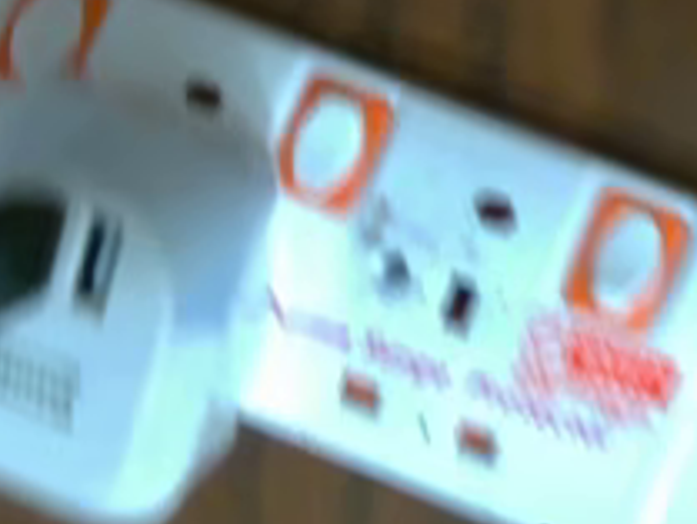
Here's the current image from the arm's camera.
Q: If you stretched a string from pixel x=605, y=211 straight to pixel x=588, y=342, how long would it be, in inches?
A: 0.9
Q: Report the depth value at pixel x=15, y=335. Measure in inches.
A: 7.1
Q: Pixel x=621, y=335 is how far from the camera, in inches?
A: 7.2
